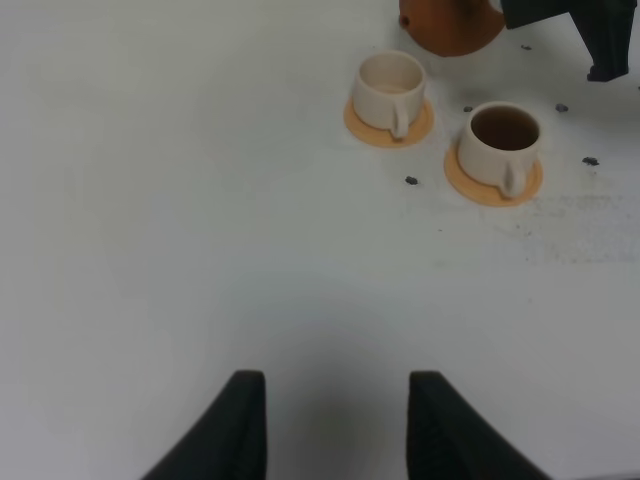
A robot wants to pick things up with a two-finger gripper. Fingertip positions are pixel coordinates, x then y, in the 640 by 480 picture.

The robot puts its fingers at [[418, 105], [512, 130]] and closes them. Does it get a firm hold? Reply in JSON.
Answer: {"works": false, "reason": "finger_hits_object"}

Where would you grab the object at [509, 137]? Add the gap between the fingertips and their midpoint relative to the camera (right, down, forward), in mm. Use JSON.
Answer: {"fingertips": [[447, 141], [549, 166]], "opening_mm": 81, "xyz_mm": [143, -66, 489]}

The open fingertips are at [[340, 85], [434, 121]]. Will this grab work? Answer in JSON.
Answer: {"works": true}

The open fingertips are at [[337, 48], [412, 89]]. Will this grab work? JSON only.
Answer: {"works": false, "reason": "finger_hits_object"}

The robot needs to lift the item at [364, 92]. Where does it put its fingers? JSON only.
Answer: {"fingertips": [[340, 91], [436, 99]]}

